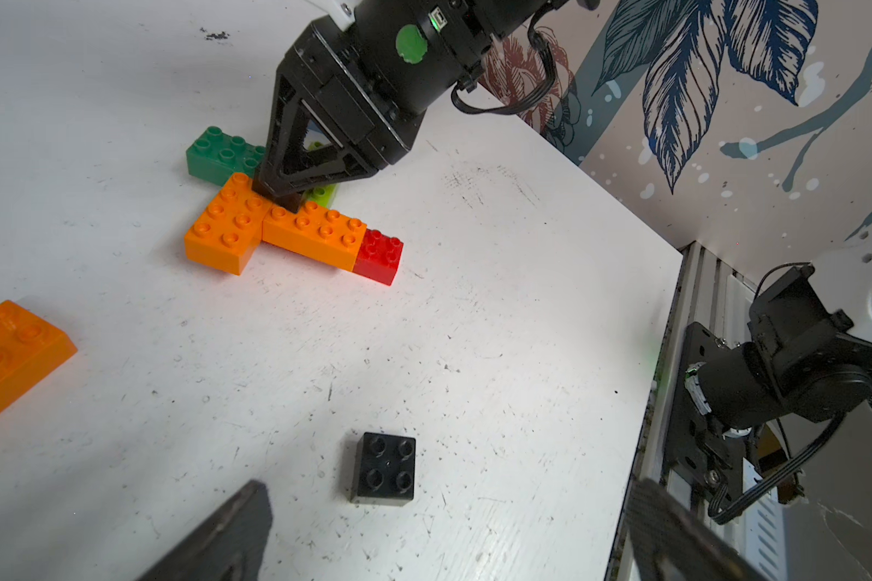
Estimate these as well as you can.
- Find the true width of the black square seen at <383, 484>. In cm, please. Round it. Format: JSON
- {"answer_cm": 3}
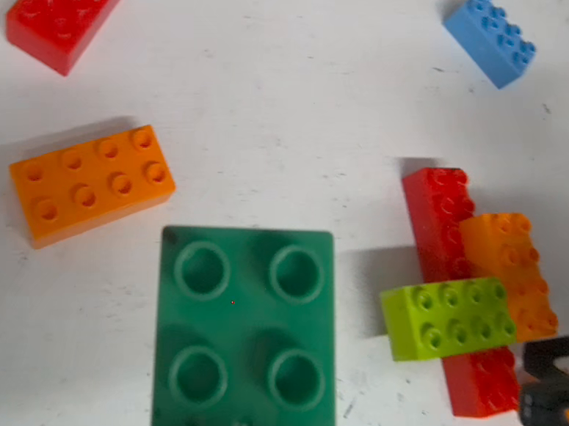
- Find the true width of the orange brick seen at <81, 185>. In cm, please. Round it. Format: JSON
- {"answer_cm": 3}
